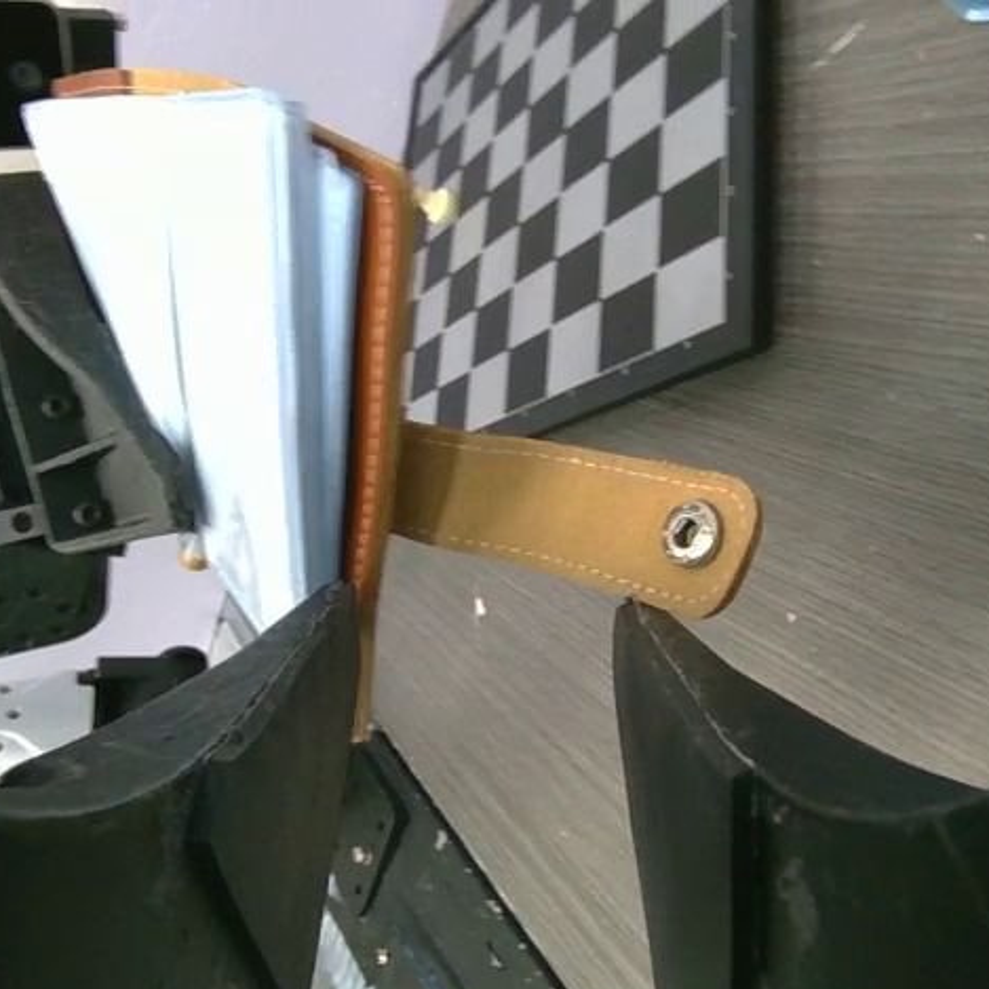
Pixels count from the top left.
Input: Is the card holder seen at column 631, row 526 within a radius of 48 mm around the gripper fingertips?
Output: yes
